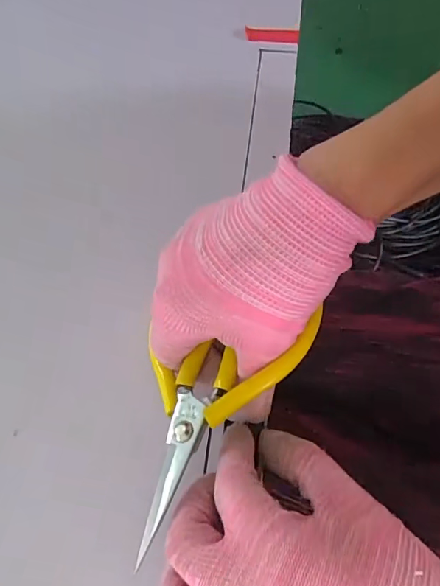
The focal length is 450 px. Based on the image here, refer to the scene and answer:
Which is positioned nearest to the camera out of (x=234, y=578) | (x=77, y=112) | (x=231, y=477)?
(x=234, y=578)

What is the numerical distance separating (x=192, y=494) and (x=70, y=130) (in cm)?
38.9

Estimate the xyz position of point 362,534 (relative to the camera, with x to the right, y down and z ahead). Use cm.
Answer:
(5.9, 10.0, 18.6)

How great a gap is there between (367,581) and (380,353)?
0.649ft

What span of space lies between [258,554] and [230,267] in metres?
0.114

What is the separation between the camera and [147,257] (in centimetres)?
52.0

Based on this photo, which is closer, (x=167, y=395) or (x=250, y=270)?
(x=250, y=270)

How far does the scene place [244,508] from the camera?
185mm

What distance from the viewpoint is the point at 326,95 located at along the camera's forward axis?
184.4 centimetres

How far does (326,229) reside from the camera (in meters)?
0.179

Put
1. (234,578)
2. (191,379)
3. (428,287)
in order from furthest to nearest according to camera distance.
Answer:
(428,287) → (191,379) → (234,578)

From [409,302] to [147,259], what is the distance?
0.288 m

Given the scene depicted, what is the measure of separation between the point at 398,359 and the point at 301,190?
0.214m

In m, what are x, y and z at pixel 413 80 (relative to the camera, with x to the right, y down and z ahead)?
(0.836, -0.916, 1.971)

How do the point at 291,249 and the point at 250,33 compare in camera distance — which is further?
the point at 250,33

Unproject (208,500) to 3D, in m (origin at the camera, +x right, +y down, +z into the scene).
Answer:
(-0.005, 0.096, 0.208)

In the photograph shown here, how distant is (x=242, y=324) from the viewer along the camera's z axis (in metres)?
0.202

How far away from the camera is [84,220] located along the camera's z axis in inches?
19.50

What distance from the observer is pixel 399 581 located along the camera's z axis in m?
0.174

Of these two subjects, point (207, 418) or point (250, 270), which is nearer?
point (250, 270)

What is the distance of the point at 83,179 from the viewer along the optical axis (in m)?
0.489

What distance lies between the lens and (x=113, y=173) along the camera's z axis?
0.494 meters

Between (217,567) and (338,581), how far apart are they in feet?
0.155
